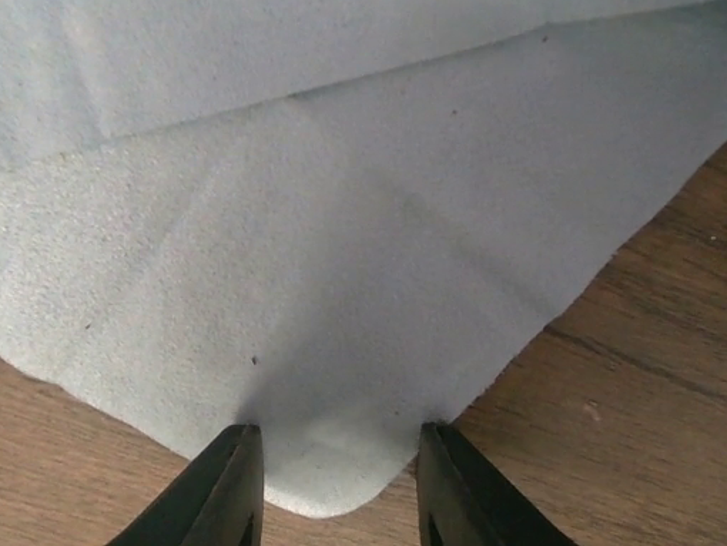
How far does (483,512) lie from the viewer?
6.7 centimetres

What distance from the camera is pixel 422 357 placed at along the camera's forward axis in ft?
0.294

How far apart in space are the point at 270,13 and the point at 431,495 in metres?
0.077

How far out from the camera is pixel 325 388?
0.091 metres

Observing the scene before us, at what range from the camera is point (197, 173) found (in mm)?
77

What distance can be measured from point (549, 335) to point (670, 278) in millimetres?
19

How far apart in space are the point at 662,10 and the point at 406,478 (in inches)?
3.18

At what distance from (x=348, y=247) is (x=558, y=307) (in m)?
0.033

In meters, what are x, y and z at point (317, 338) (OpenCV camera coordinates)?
(-0.007, 0.010, 0.088)

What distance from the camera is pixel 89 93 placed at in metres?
0.072

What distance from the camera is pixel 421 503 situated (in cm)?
9.9

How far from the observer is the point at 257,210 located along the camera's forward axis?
7.9 centimetres

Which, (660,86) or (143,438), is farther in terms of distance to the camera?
(143,438)

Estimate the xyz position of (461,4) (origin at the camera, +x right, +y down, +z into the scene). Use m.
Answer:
(0.012, -0.033, 0.069)

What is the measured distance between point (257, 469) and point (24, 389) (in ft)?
0.138

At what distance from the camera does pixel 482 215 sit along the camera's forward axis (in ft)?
0.263

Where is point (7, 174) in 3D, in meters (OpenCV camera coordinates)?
(-0.051, -0.014, 0.077)

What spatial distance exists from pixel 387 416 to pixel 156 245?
47mm

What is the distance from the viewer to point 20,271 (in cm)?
8.3

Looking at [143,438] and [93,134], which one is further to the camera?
[143,438]
